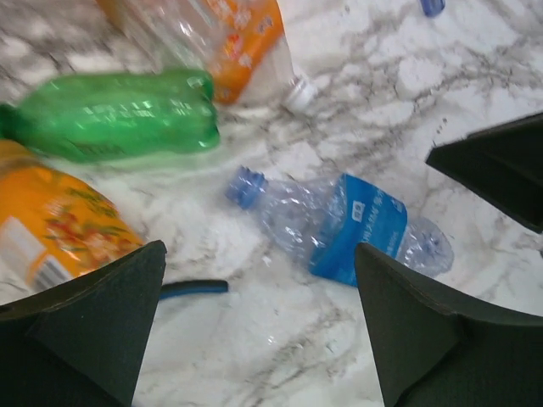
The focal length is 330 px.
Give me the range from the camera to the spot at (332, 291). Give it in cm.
Estimated at 29.7 centimeters.
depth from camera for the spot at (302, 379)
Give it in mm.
About 275 millimeters from the camera.
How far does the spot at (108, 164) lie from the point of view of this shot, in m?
0.258 meters, roughly.
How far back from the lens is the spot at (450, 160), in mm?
214 millimeters from the camera.
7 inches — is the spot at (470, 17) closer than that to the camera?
no
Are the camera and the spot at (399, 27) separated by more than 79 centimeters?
no
